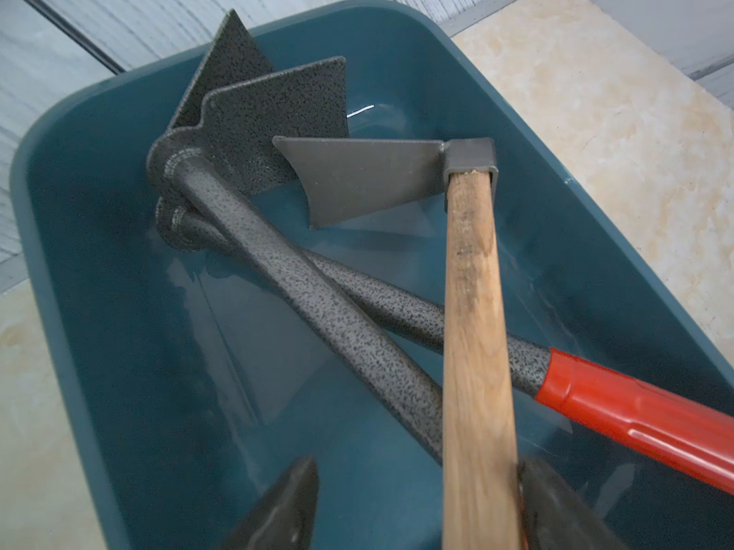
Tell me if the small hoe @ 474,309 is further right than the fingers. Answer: Yes
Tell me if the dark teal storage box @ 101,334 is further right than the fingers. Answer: No
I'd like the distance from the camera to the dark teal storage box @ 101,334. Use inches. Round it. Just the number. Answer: 6
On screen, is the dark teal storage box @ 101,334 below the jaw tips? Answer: No
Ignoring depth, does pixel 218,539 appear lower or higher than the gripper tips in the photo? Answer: Lower
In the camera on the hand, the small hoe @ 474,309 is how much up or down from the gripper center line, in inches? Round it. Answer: up: 1
